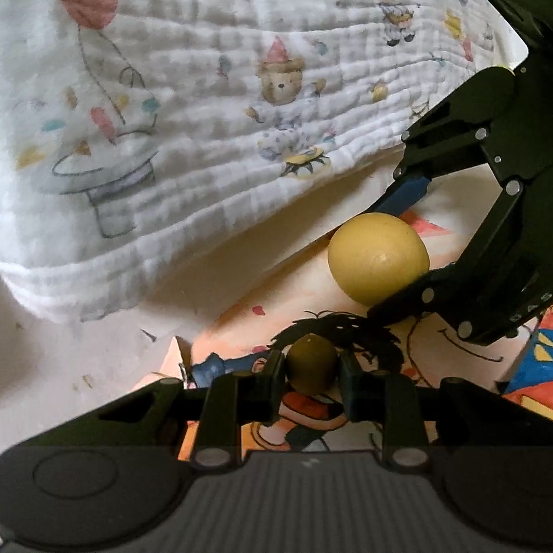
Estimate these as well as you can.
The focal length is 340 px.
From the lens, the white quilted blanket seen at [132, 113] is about 8.4 cm away.
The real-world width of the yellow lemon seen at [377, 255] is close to 5.3 cm.
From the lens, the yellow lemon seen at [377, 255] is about 17.3 cm away.
